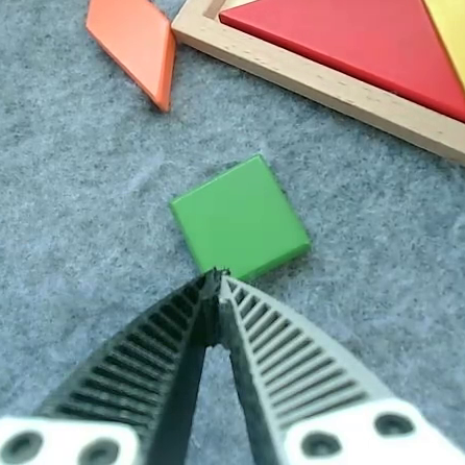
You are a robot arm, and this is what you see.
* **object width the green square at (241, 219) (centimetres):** 3.5
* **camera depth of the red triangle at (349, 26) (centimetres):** 16.3
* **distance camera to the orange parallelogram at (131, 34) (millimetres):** 178
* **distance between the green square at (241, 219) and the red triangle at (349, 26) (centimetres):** 7.7
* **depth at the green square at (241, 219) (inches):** 5.9
